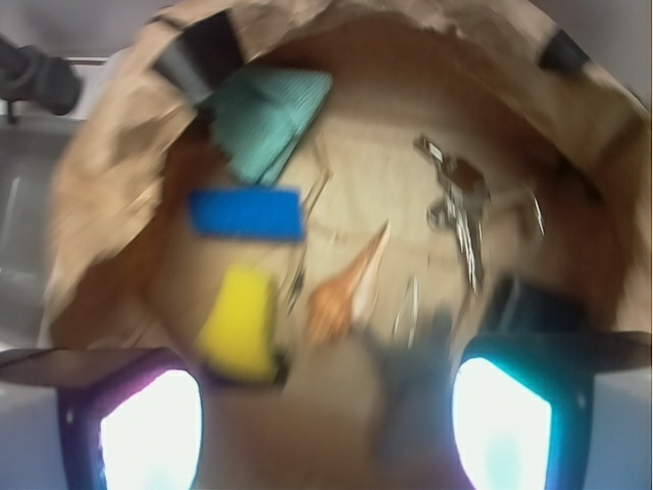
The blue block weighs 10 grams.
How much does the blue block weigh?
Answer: 10 grams
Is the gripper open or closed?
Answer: Open
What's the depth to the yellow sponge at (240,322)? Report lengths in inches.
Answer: 7.3
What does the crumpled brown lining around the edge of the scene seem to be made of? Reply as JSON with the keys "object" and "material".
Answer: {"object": "crumpled brown lining", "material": "paper"}
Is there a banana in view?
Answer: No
